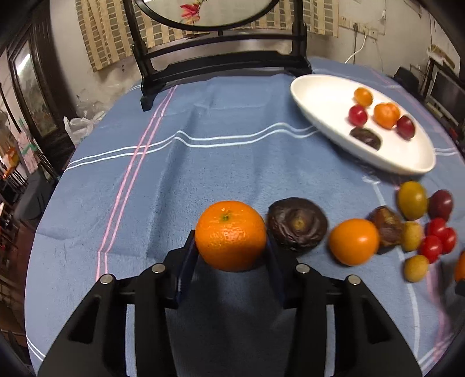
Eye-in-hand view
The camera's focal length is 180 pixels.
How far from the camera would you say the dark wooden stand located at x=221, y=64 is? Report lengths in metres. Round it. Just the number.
0.31
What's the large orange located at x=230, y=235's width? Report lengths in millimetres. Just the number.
43
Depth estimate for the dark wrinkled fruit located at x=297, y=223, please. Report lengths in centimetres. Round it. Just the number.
11
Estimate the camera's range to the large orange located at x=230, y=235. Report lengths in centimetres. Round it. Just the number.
9
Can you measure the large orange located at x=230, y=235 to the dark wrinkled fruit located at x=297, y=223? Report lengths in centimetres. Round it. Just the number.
5
